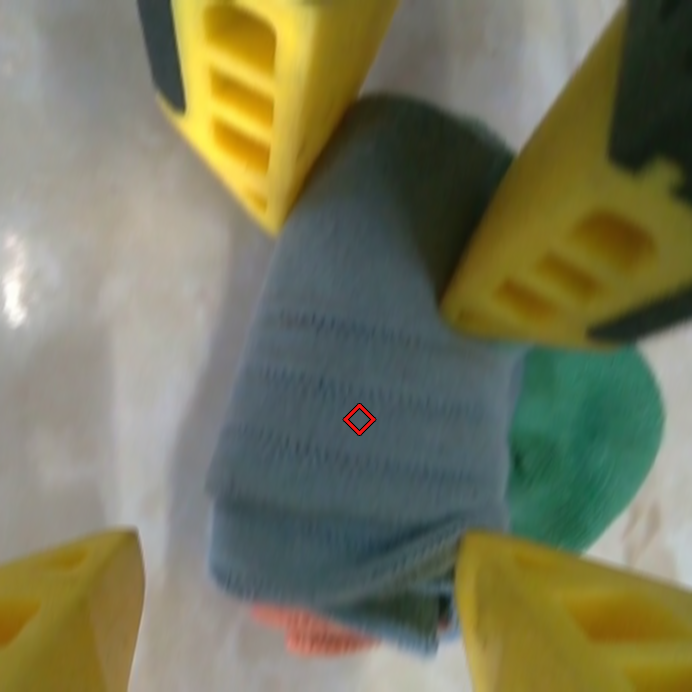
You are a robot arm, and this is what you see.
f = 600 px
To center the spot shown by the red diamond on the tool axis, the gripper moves 10 mm right and 17 mm up.
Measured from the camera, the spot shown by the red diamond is 98 mm away.
